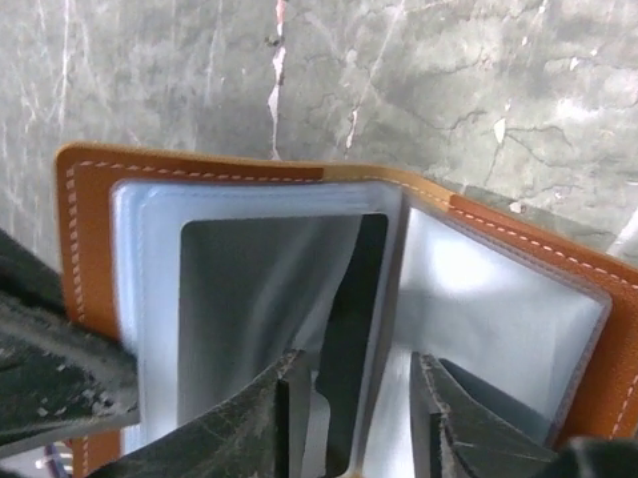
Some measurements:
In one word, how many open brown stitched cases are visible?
One
how far left-right is the dark card near 342,328 relative to the hand
0.4 cm left.
Are my finger tips less than 8 cm off from the pale inner sleeves near 485,326? Reply YES or NO.
YES.
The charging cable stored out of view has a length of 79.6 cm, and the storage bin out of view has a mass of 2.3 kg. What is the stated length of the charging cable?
It is 79.6 cm.
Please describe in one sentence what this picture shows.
The picture shows an open brown case with pale stitching and translucent inner sleeves on a worn grey surface, with dark gripper parts in the foreground.
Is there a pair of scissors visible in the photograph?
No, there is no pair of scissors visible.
